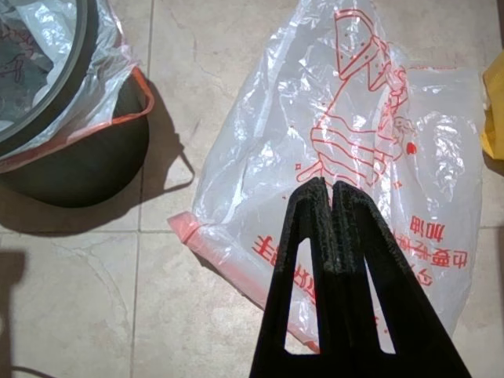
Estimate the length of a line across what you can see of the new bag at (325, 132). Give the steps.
Actual size ≈ 32.9 cm
Edges: (242, 86), (480, 218)
Apparent size = sqrt((480 - 242)^2 + (218 - 86)^2) = 272 px
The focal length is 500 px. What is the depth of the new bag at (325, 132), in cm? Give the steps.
Depth = focal length * actual size / apparent size = 500 * 32.9 / 272 = 60.5 cm
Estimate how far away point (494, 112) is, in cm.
63.5
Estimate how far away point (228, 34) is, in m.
0.730
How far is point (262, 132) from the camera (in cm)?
62.0
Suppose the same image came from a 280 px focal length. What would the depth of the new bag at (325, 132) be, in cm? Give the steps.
Depth = focal length * actual size / apparent size = 280 * 32.9 / 272 = 33.9 cm
